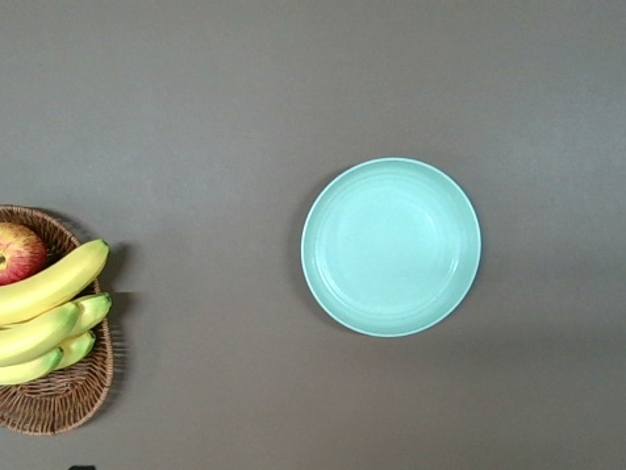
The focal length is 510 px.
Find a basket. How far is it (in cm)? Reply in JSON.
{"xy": [55, 403], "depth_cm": 63.8}
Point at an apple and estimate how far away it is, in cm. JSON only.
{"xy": [5, 252], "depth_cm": 54.4}
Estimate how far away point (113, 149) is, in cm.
58.9
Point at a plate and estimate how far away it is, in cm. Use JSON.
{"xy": [391, 232], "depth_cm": 58.4}
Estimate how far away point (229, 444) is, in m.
0.65
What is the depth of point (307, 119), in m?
0.57
